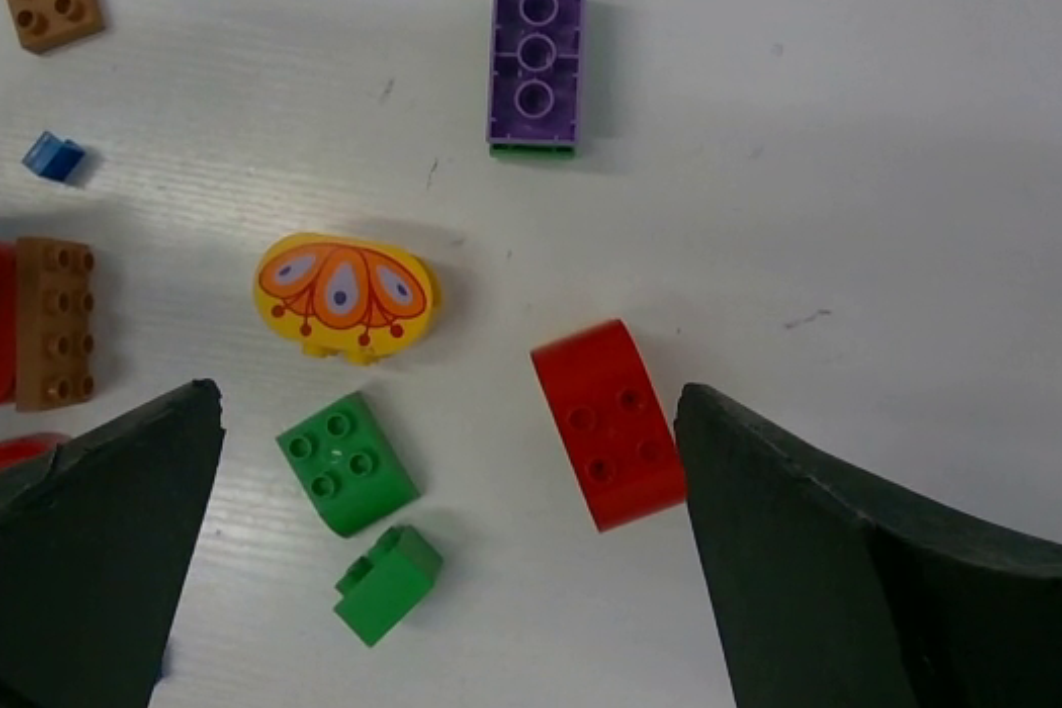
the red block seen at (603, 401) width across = 30 millimeters.
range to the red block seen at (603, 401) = 245 millimeters.
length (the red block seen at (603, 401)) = 60 millimeters.
